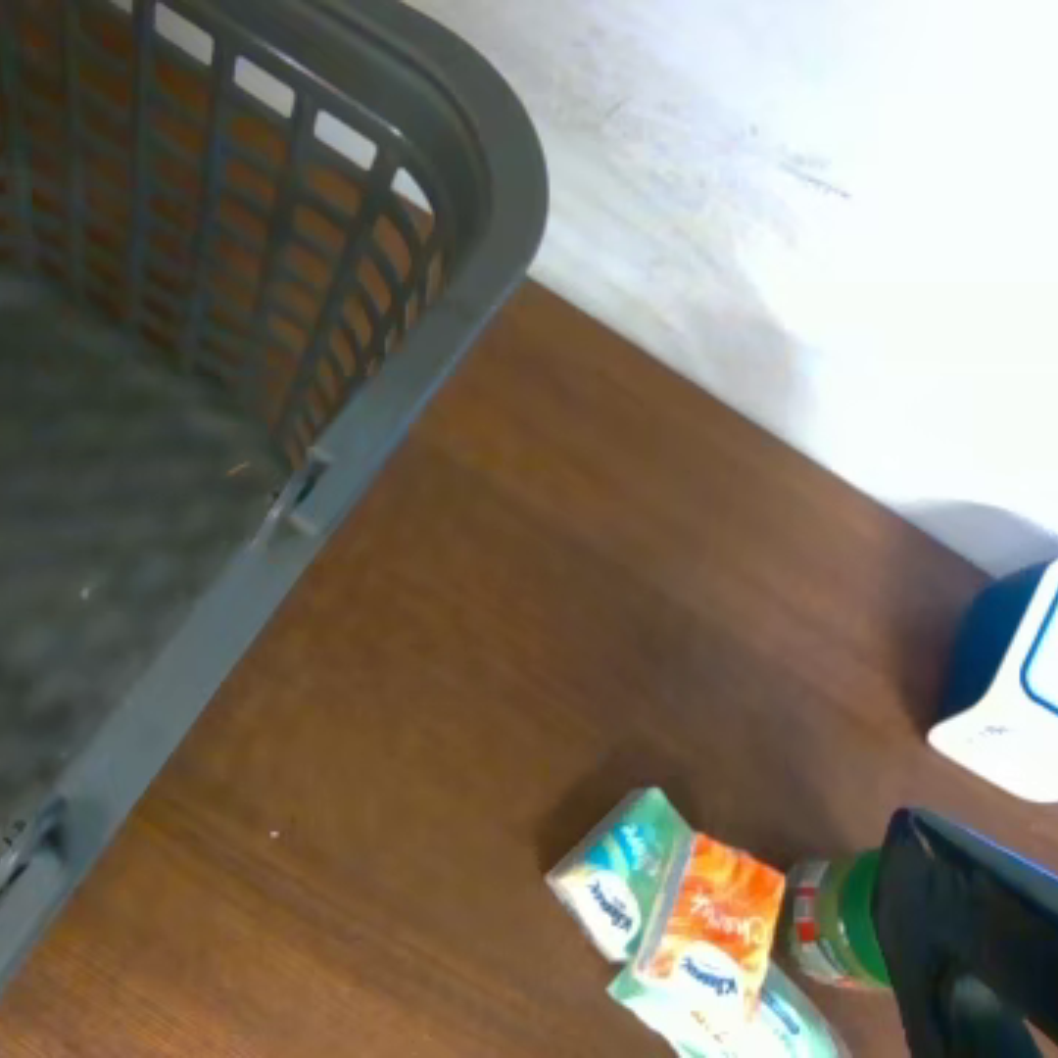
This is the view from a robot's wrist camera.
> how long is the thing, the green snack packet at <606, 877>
Around 7.5 cm.
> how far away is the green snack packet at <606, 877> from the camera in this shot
Around 47.3 cm.
